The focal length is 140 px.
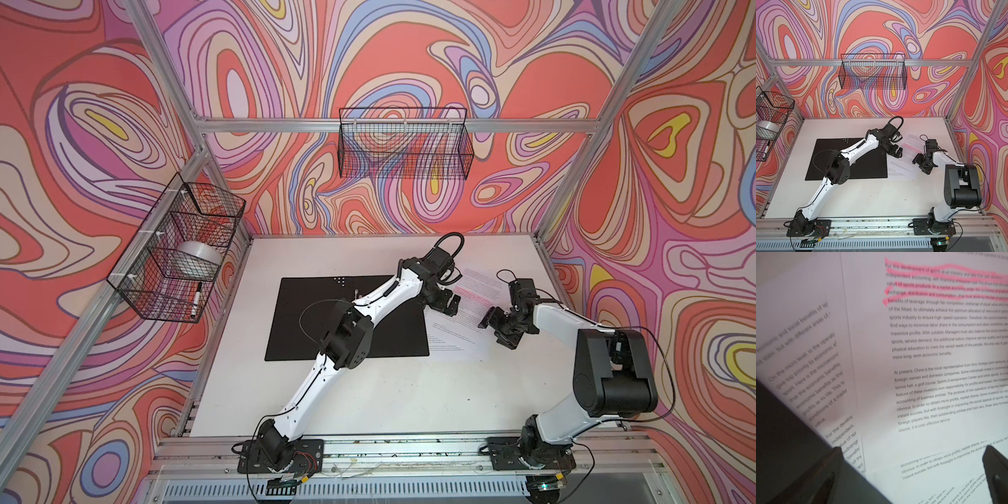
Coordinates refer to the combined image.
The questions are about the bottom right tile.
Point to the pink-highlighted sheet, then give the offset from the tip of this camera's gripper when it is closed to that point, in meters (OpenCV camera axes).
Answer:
[947, 284], offset (0.044, -0.132, 0.030)

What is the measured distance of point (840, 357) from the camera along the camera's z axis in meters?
0.123

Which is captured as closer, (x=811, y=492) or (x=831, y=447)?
(x=811, y=492)

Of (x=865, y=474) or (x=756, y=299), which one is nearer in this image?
(x=756, y=299)

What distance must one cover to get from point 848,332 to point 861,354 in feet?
0.061

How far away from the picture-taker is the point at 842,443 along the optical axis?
0.130 m

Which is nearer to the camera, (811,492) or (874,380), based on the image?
(811,492)

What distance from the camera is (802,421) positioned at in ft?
0.412

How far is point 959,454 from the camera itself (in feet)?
0.471

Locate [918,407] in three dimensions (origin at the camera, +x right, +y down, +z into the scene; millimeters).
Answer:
(36, 27, 133)

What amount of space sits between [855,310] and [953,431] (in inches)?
5.67

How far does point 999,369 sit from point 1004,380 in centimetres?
1.5

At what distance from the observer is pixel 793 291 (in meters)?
0.115

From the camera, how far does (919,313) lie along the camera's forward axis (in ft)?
0.405

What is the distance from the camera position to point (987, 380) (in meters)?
0.137

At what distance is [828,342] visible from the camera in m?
0.121

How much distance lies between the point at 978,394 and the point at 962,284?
0.353 feet

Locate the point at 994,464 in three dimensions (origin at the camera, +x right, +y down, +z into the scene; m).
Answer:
(0.065, 0.047, 0.071)
